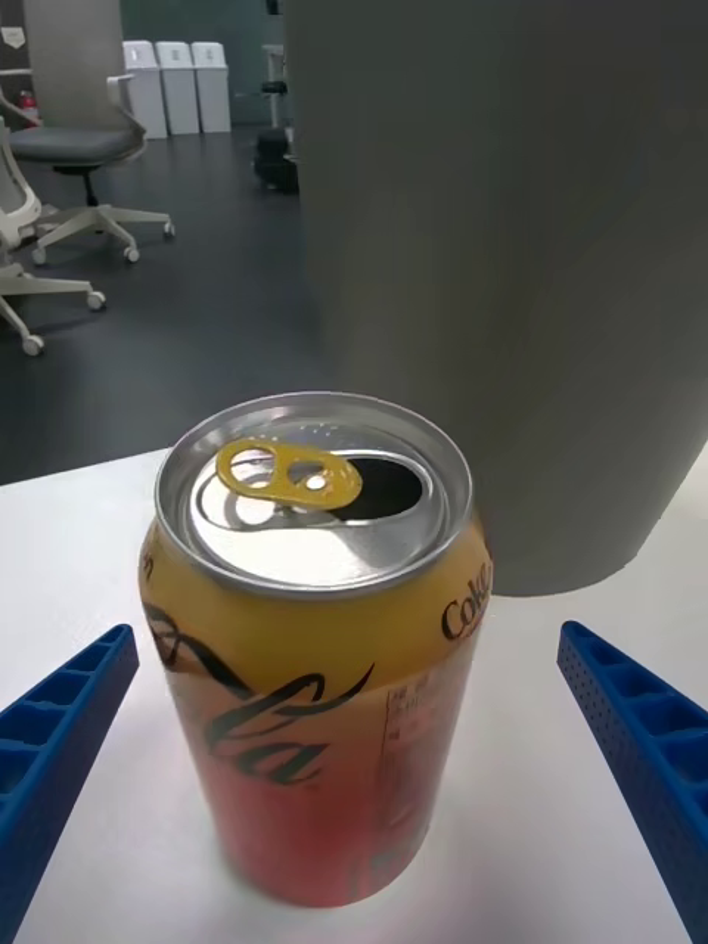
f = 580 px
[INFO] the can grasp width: 2.3 inches
